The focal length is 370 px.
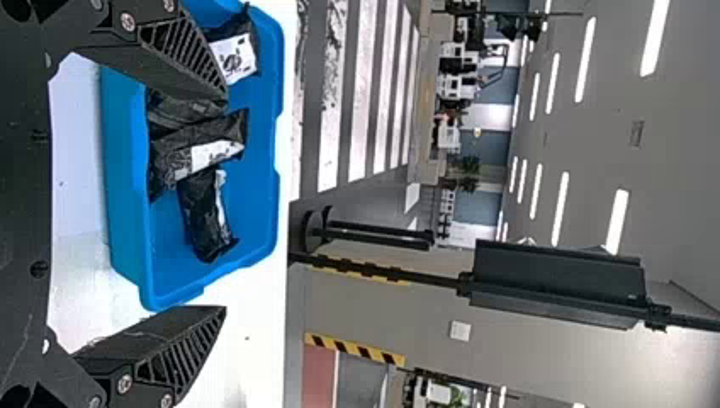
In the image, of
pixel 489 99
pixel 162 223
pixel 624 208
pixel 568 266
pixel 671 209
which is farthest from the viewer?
pixel 489 99

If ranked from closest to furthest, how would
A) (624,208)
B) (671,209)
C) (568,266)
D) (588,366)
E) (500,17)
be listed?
(568,266) → (588,366) → (671,209) → (624,208) → (500,17)

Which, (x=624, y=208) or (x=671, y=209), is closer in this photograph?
(x=671, y=209)

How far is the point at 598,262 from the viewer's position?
1.635 m

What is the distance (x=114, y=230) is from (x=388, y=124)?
15.170ft

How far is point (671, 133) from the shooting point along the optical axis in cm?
311.5

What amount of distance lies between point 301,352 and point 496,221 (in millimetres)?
8410

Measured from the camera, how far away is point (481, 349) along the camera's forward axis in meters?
2.481

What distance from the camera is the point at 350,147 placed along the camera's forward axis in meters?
3.465

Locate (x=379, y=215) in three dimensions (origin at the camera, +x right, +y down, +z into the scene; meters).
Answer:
(0.259, 0.168, 5.003)

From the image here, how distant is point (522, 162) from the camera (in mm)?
9202

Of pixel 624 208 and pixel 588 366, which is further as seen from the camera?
pixel 624 208

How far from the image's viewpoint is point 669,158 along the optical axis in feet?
10.119

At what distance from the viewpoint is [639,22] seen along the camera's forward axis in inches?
159.21

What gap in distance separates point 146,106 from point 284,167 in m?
0.354

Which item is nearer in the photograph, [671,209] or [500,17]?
[671,209]

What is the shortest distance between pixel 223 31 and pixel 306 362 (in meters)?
3.070

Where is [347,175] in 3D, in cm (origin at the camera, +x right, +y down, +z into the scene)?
(-12.4, -25.1, 346.1)

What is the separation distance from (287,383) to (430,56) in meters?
6.414

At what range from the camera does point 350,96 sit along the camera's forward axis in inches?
129.17

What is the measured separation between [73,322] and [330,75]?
266.4cm

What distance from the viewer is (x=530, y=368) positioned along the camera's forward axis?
94.40 inches

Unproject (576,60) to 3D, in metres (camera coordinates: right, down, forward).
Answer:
(3.723, -2.455, 6.276)
